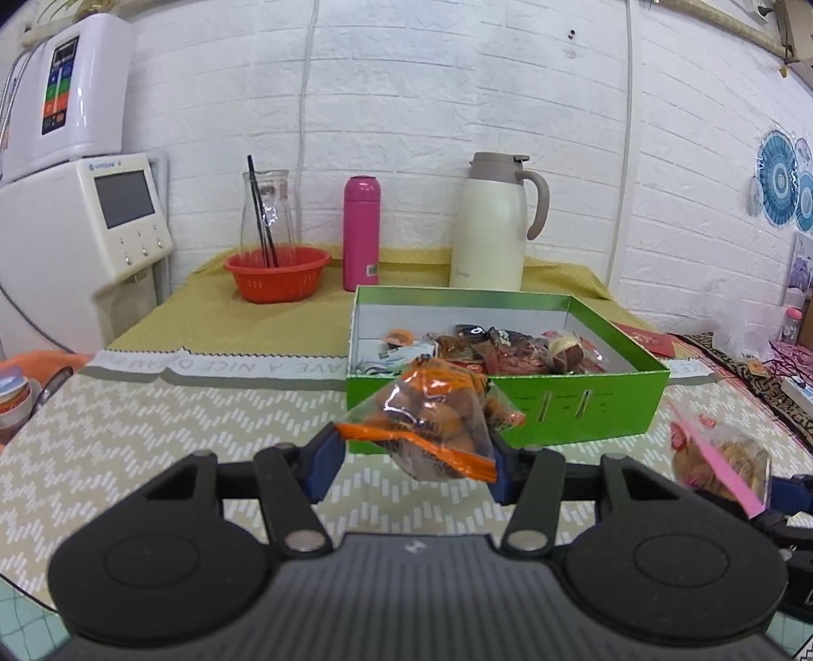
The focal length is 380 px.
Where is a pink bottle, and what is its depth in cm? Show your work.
Location: (363, 233)
Edge pixels: (342, 233), (379, 234)
Size in the image = sqrt((379 - 342)^2 + (234 - 233)^2) = 37 px
Physical size: about 6.3 cm
Distance from the camera = focal length * physical size / size in the image = 380 * 6.3 / 37 = 64.7 cm
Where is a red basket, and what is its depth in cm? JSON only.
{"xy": [278, 274], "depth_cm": 53.6}
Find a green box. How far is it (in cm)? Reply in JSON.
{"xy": [585, 407], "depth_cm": 28.3}
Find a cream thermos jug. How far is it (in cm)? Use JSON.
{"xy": [491, 224], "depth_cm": 60.2}
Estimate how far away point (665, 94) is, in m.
0.604
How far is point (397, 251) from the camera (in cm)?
71.3
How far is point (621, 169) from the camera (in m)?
0.684
